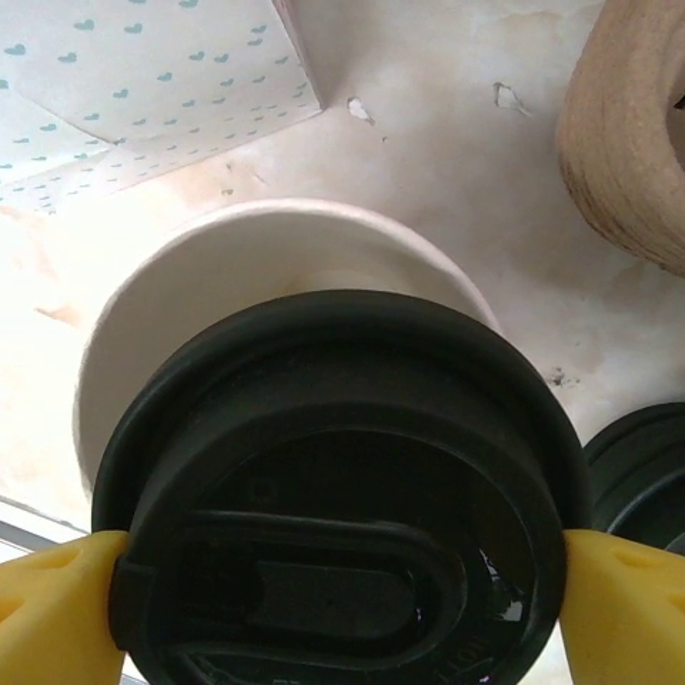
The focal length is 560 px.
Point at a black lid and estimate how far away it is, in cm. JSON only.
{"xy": [331, 477], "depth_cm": 8.1}
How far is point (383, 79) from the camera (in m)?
0.197
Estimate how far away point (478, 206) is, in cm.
20.1
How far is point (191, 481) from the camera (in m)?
0.077
